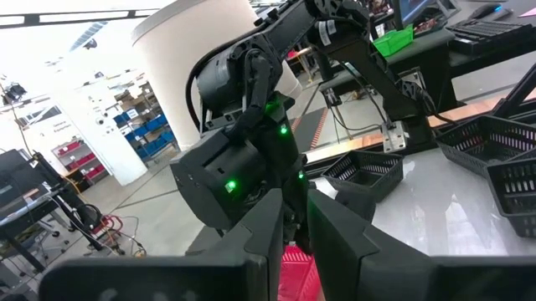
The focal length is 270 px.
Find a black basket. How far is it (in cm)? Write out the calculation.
Location: (365, 174)
Endpoints: (325, 171), (401, 180)
Size in the image = √((401 − 325)² + (180 − 171)²) = 77 px
Physical size ≈ 16.6 cm
Depth = focal length × physical size ÷ size in the image = 270 × 16.6 ÷ 77 = 58.2 cm
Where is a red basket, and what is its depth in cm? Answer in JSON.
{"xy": [298, 276], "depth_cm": 41.7}
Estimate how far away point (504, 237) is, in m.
0.360
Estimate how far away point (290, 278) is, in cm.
42.3
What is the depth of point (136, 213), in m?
3.913
